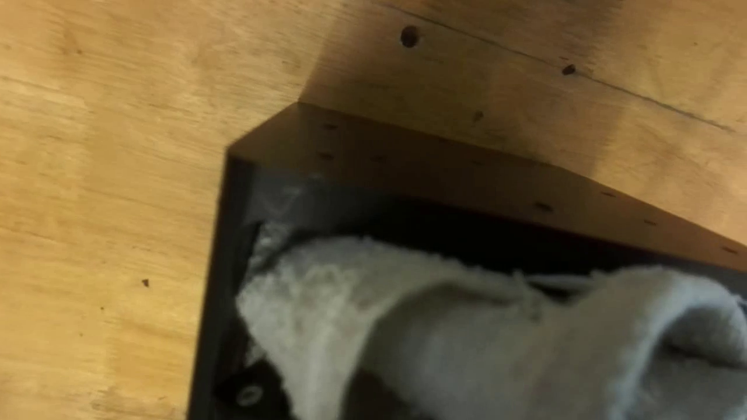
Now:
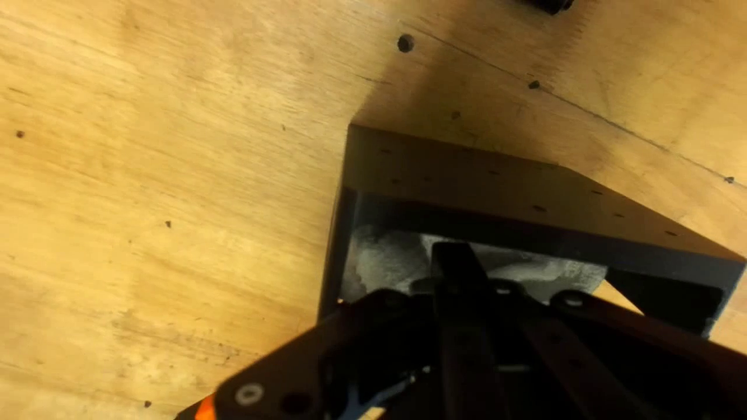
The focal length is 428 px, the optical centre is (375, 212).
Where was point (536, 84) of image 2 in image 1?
[571, 69]
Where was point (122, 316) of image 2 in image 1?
[103, 395]
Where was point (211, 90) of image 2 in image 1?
[179, 118]
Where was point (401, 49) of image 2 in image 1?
[406, 44]
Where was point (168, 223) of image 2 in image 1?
[145, 281]
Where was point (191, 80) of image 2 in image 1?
[153, 108]
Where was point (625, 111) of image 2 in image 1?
[680, 89]
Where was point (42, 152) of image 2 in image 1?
out of view
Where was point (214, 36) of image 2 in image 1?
[176, 52]
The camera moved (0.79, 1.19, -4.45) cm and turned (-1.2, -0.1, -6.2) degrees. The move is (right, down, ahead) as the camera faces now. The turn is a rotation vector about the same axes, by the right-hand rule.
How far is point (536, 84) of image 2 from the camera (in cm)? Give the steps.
Same point in image 1: (571, 69)
Lens distortion: small
With the camera's turn undone = (571, 69) rotated by (1.2, 0.1, 6.2) degrees = (588, 81)
Parallax in x = 588 - 536 = 52 px
Pixels from centre = 588 - 375 = 213 px
Depth = (focal length * move right - pixels from centre * move ahead) / parallax = (428 * 0.79 - 213 * (-4.45)) / 52 = (338.12 - (-947.85)) / 52 = 1285.97 / 52 = 24.7 cm
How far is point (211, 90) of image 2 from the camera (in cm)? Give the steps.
Same point in image 1: (179, 118)
Lens distortion: small
With the camera's turn undone = (179, 118) rotated by (1.2, 0.1, 6.2) degrees = (191, 88)
Parallax in x = 191 - 211 = -20 px
Pixels from centre = 191 - 375 = -184 px
Depth = (focal length * move right - pixels from centre * move ahead) / parallax = (428 * 0.79 - (-184) * (-4.45)) / (-20) = (338.12 - 818.8) / (-20) = -480.68 / (-20) = 24.0 cm
